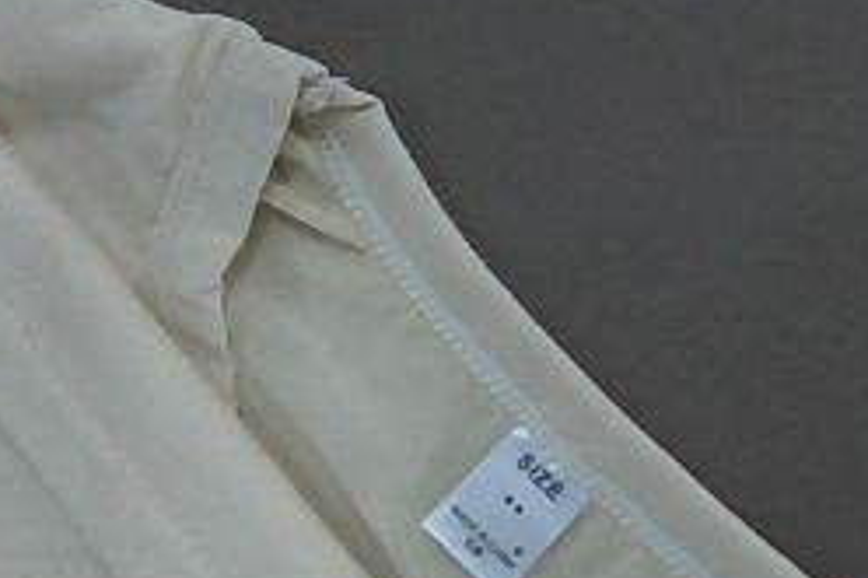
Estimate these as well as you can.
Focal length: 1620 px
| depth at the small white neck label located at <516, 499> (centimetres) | 30.3 |
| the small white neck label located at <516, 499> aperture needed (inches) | 1.0 |
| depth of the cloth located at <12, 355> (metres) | 0.314 |
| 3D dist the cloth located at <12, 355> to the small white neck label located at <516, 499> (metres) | 0.103 |
